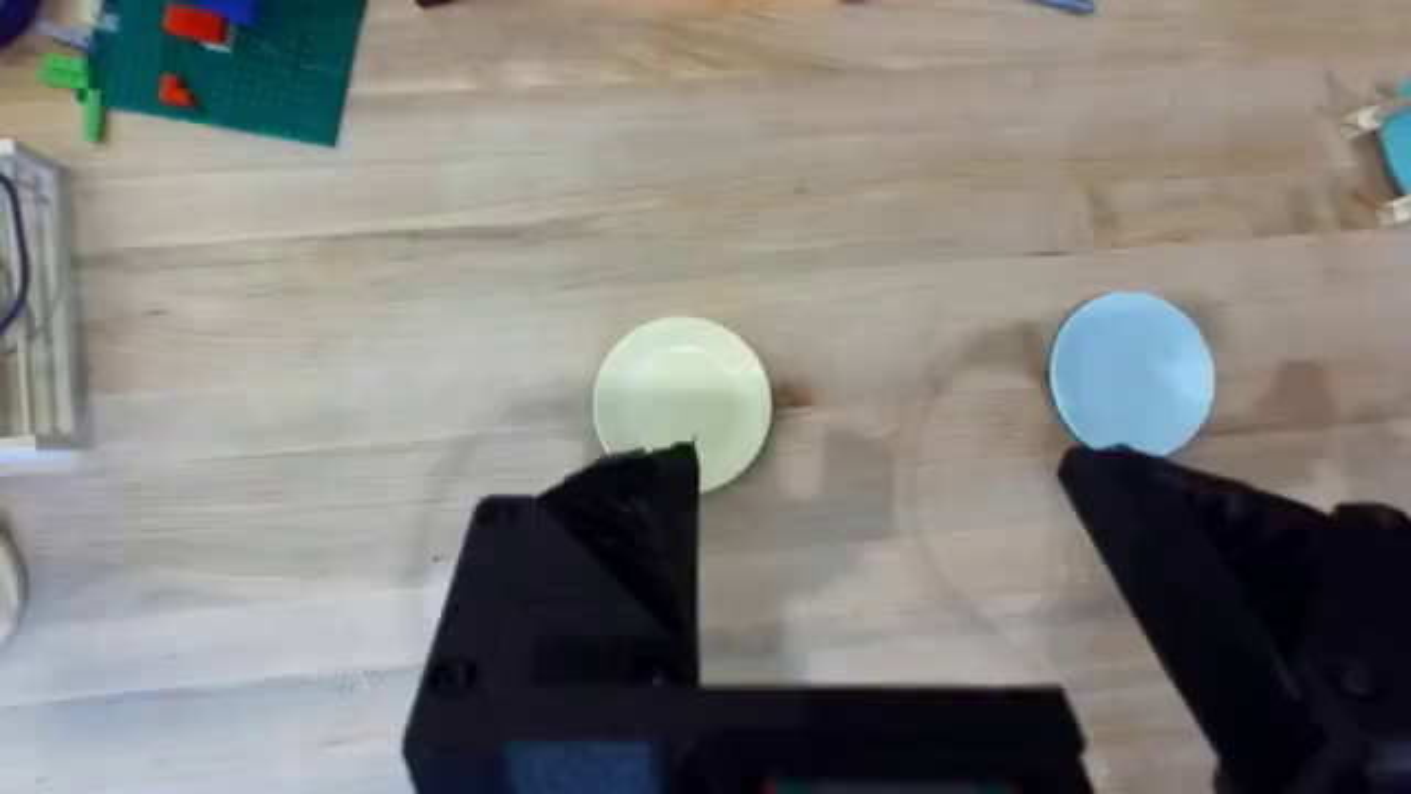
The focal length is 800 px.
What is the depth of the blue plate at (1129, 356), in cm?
55.8
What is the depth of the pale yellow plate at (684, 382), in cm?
51.8
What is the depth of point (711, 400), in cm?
52.2
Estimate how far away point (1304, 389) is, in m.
0.558
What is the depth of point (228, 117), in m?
0.518
